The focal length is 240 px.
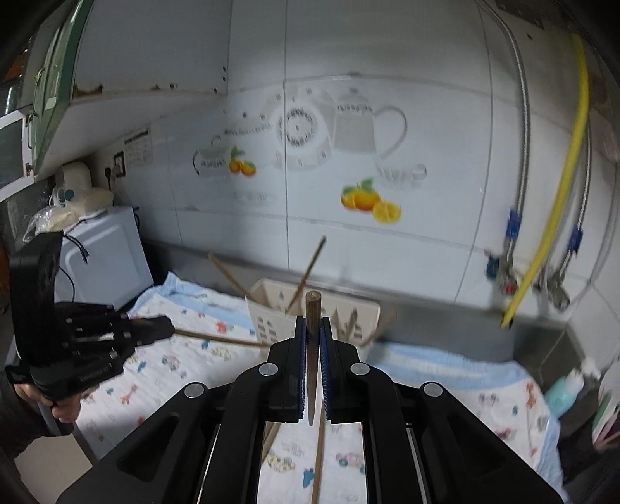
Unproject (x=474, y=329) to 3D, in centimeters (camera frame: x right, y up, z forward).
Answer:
(30.9, -12.3, 35.8)

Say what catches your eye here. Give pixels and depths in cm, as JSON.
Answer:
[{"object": "white appliance", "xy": [104, 256], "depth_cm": 43.7}, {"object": "holder", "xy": [267, 321], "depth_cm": 35.0}]

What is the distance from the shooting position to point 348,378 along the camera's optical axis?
0.07m

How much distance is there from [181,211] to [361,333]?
0.51 m

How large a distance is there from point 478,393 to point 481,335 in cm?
11.3

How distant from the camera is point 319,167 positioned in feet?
1.21

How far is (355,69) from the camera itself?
26.9 cm

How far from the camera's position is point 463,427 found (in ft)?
0.15

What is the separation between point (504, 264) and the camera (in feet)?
0.92

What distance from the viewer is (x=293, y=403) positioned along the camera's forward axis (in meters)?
0.06

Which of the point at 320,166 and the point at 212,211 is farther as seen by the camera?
the point at 212,211

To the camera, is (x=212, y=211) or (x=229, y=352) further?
(x=212, y=211)

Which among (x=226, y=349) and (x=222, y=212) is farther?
(x=222, y=212)

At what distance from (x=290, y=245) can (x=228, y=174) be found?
0.630ft

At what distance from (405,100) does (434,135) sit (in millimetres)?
66

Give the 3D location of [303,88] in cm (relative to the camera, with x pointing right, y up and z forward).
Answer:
(-1.0, 28.3, 31.0)

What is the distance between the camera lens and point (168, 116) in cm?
41.7

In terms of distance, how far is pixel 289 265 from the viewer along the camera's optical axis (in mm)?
483
